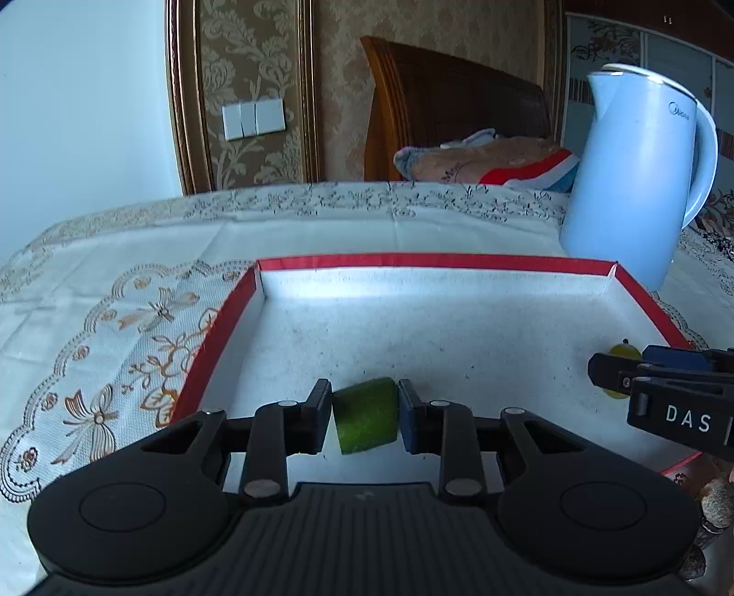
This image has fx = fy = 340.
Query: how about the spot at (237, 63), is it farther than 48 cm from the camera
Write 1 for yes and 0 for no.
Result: 1
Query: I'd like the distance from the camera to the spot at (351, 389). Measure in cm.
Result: 14.8
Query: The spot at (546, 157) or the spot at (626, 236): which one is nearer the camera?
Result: spot at (626, 236)
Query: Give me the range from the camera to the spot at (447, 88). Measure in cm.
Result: 113.6
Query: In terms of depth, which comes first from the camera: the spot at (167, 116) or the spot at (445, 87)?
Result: spot at (167, 116)
